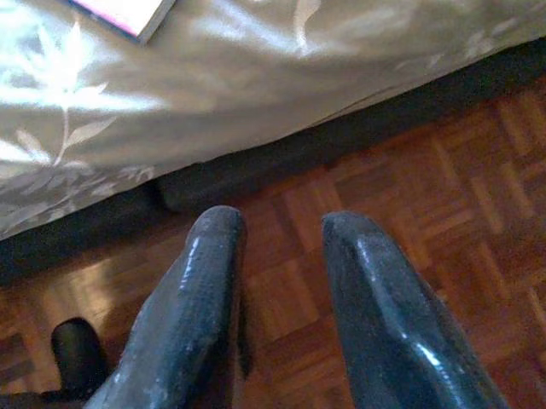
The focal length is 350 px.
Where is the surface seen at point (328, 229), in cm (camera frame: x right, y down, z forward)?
(1.6, 0.7, 9.4)

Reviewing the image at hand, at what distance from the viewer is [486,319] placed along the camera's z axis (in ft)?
2.518

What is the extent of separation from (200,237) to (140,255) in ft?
2.109

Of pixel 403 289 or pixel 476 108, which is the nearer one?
pixel 403 289

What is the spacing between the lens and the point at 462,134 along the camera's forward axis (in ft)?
2.616

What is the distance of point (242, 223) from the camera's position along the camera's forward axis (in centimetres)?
8.8

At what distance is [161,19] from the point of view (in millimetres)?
242

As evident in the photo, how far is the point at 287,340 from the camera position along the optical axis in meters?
0.702

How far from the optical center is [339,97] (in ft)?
1.276

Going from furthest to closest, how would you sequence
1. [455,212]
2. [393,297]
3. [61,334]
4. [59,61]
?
[455,212] → [61,334] → [59,61] → [393,297]

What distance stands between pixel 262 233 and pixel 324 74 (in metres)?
0.430

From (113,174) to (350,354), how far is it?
0.304 m

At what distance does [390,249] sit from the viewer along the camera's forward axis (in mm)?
71

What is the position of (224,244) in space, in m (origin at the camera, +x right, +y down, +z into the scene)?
(-0.010, 0.008, 0.073)

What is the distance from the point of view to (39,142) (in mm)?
254

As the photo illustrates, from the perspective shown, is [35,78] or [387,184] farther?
[387,184]

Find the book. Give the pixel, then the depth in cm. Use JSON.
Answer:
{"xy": [128, 13], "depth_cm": 23.3}
